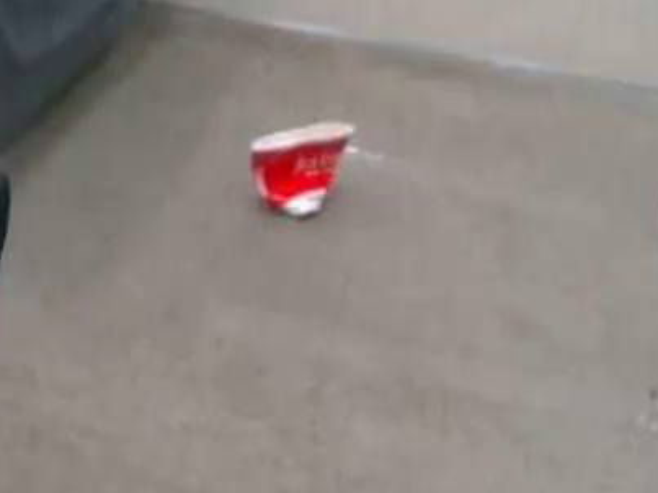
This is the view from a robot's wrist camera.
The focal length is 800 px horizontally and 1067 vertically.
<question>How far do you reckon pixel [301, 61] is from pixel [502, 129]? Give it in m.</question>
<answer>0.37 m</answer>
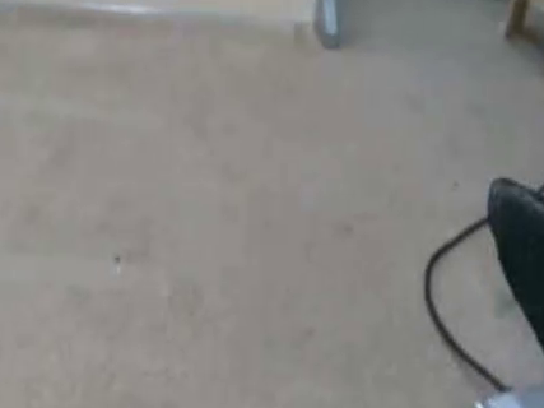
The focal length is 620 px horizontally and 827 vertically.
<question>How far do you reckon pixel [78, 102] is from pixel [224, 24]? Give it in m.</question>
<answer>0.46 m</answer>
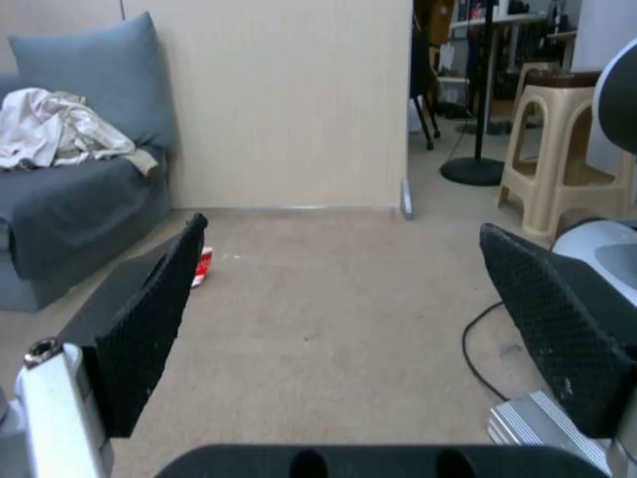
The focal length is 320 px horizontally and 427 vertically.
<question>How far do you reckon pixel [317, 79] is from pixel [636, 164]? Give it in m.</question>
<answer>1.21 m</answer>
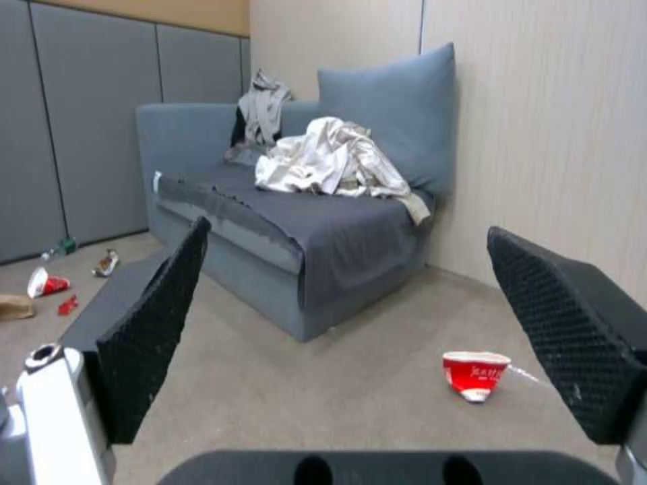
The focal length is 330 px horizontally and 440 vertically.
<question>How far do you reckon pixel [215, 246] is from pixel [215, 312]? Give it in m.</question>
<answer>0.23 m</answer>
